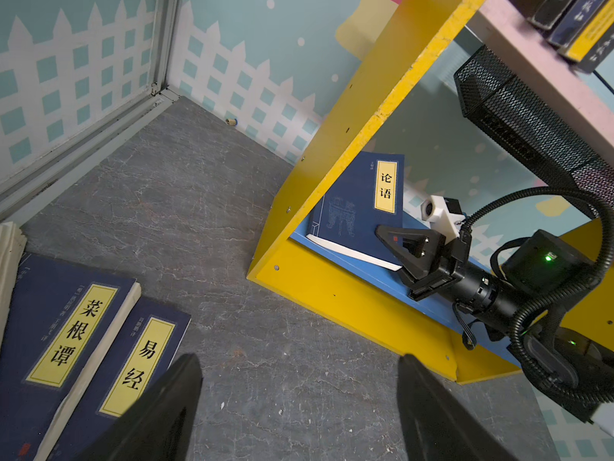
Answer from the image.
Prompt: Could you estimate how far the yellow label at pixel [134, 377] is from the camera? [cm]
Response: Around 27.6 cm

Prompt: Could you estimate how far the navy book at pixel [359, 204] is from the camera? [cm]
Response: Around 37.6 cm

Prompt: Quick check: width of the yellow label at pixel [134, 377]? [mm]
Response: Around 30 mm

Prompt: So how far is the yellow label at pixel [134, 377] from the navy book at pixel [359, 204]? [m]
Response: Around 0.337 m

